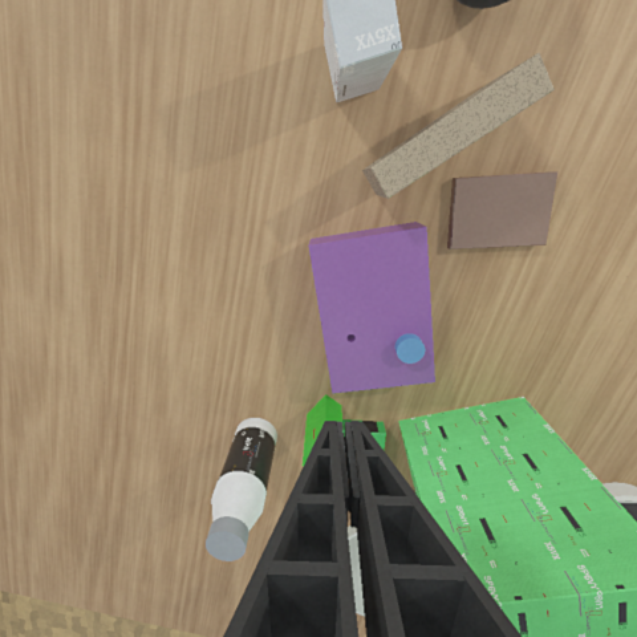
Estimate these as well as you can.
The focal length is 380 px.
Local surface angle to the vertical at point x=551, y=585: 0°
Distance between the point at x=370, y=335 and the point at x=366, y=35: 8 inches
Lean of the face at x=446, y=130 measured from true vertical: 90°
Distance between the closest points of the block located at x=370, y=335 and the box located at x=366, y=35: 4 inches
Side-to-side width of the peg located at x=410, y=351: 1 inch
